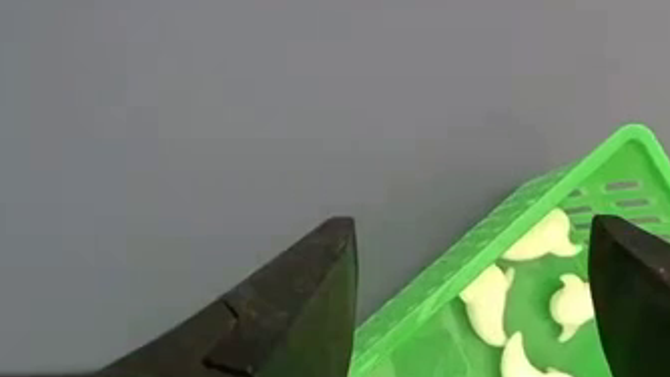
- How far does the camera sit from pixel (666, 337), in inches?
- 3.1 inches.
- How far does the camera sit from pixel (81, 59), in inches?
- 7.8 inches.
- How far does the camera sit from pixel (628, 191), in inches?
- 7.7 inches.
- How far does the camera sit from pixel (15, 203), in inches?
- 7.6 inches.
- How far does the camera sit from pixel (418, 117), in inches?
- 8.8 inches.
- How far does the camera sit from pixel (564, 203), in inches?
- 8.7 inches.
